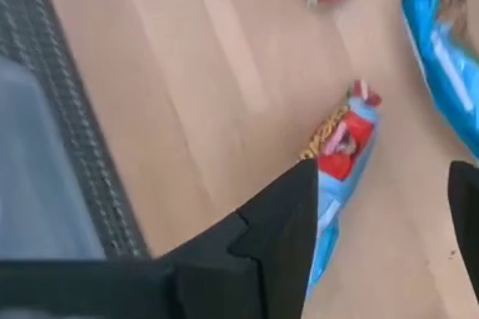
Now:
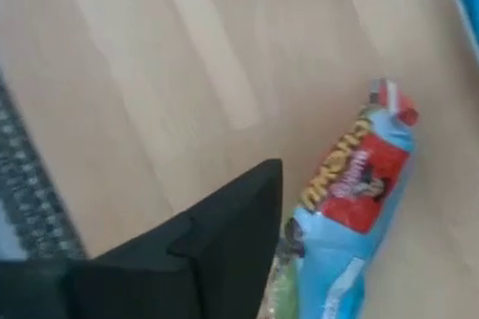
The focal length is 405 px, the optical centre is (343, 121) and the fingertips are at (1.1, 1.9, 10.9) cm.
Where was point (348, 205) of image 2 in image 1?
[332, 160]
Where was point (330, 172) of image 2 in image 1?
[321, 138]
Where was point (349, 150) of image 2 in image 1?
[334, 123]
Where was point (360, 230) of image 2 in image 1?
[339, 178]
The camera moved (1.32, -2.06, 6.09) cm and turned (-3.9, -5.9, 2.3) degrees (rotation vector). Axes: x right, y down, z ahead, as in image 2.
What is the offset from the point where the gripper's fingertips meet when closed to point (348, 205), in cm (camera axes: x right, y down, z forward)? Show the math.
Match in image 1: (332, 160)
Lens distortion: small
With the camera's turn undone = (332, 160) rotated by (3.9, 5.9, -2.3) degrees = (375, 132)
Disparity in y = 132 - 205 = -73 px
Pixels from centre = 132 - 121 = 11 px
Depth = (focal length × move down - pixels from centre × move ahead) / disparity = (405 × (-2.06) - 11 × 6.09) / (-73) = (-834.3 - 66.99) / (-73) = -901.29 / (-73) = 12.3 cm
Right of the camera = (x - centre x) × depth / focal length = (348 - 343) × 12.3 / 405 = 0.2 cm
Down from the camera = (y - centre y) × depth / focal length = (205 - 121) × 12.3 / 405 = 2.6 cm
From the fingertips = (right, down, depth) - fingertips = (0.2, 2.6, 12.3) - (1.1, 1.9, 10.9) = (-0.9, 0.7, 1.4) cm
If I closed now, would that point be between the fingertips? maybe
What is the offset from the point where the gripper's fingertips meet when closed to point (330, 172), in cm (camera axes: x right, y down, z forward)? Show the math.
Match in image 1: (321, 138)
Lens distortion: small
With the camera's turn undone = (321, 138) rotated by (3.9, 5.9, -2.3) degrees = (363, 110)
Disparity in y = 110 - 172 = -62 px
Pixels from centre = 110 - 121 = -11 px
Depth = (focal length × move down - pixels from centre × move ahead) / disparity = (405 × (-2.06) - (-11) × 6.09) / (-62) = (-834.3 - (-66.99)) / (-62) = -767.31 / (-62) = 12.4 cm
Right of the camera = (x - centre x) × depth / focal length = (330 - 343) × 12.4 / 405 = -0.4 cm
Down from the camera = (y - centre y) × depth / focal length = (172 - 121) × 12.4 / 405 = 1.6 cm
From the fingertips = (right, down, depth) - fingertips = (-0.4, 1.6, 12.4) - (1.1, 1.9, 10.9) = (-1.5, -0.3, 1.5) cm
If I closed now, would that point be between the fingertips? maybe
